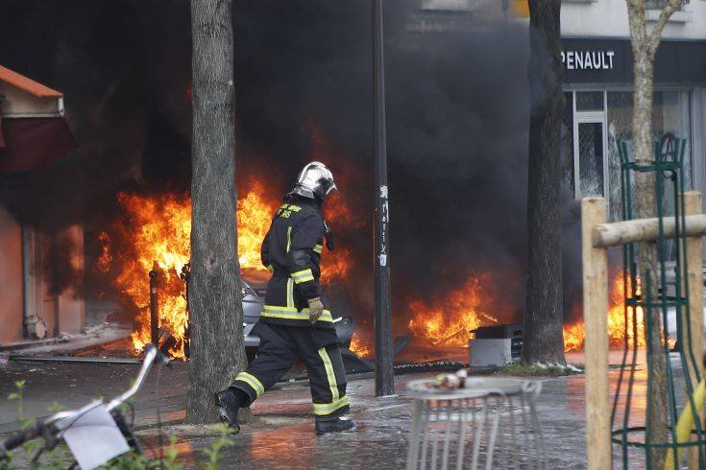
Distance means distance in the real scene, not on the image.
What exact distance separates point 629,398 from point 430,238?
25.5m

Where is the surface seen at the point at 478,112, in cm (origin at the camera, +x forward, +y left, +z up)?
(3632, -197, 191)

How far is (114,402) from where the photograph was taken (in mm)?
7424

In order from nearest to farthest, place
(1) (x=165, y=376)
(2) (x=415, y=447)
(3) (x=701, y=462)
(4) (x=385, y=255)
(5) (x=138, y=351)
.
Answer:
(2) (x=415, y=447) < (3) (x=701, y=462) < (4) (x=385, y=255) < (1) (x=165, y=376) < (5) (x=138, y=351)

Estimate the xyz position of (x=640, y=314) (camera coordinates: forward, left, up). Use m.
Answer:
(32.86, -4.06, -1.12)

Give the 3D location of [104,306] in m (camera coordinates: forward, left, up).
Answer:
(32.49, 3.48, -1.00)

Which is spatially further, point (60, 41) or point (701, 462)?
point (60, 41)

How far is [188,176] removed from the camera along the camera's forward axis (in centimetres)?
3304

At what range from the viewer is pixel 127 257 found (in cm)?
3216

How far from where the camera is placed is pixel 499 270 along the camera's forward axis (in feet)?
114

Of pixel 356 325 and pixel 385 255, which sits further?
pixel 356 325

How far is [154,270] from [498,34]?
968cm

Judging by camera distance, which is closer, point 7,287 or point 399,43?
point 7,287

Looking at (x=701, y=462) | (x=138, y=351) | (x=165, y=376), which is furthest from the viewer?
(x=138, y=351)

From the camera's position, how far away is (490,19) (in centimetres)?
3569

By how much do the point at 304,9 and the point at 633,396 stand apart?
1612 cm

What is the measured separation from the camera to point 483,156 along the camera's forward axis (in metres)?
36.1

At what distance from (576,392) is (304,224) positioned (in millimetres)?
4811

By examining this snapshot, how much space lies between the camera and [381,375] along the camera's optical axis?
19910 millimetres

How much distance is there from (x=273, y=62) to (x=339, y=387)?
62.4 ft

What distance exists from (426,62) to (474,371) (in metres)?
11.5

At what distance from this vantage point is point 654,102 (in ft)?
135

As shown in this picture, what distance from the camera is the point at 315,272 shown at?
1576 centimetres
